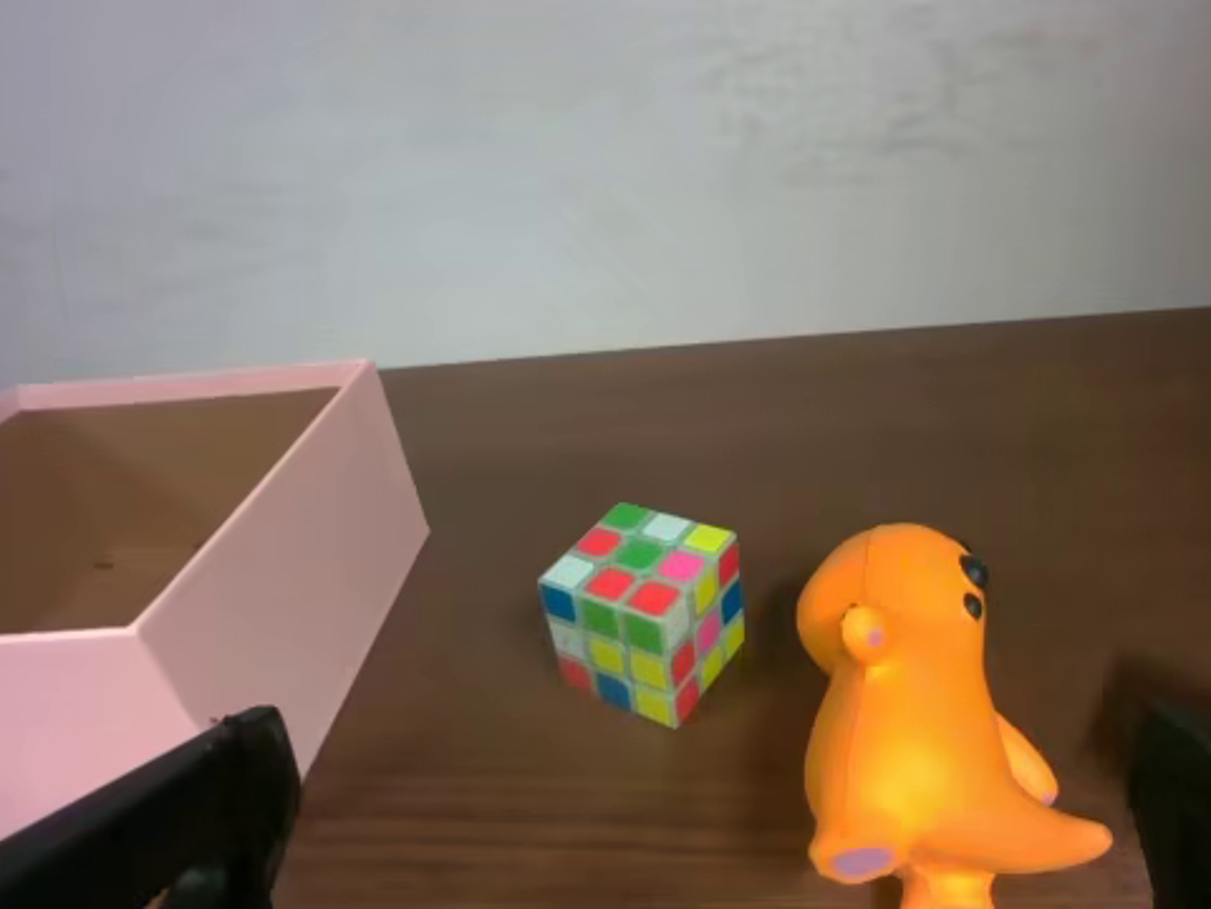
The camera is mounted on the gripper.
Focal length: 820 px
- Moving sideways at a steady speed, the orange toy would exit the picture quickest by heading which way, right or left?
- right
- If a crop box centered on the colour cube located at (639,589) were slid until it was centered on the orange toy, would it slide right or left?
- right
